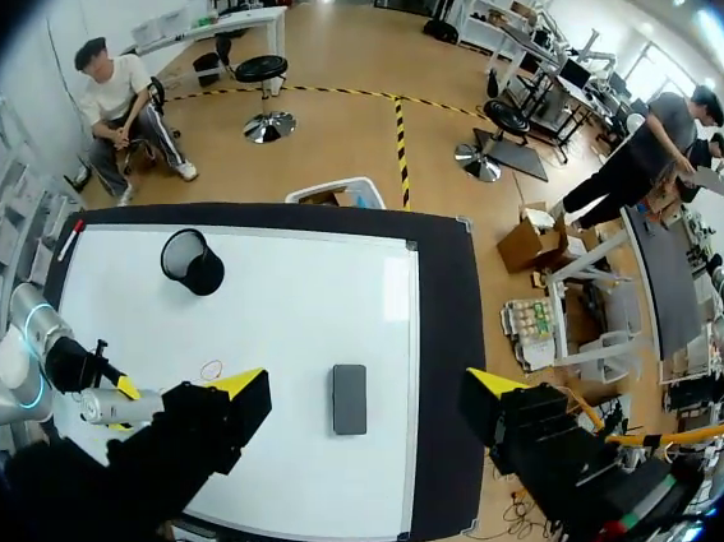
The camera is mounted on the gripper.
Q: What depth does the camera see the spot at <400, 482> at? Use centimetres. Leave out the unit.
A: 34.8
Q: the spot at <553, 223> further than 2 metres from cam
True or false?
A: False
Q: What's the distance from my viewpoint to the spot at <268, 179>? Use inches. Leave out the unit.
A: 58.2
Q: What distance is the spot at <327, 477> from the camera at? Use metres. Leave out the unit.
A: 0.341
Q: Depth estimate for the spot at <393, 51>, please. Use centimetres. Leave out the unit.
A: 242.0
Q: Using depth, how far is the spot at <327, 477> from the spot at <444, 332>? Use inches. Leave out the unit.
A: 12.9
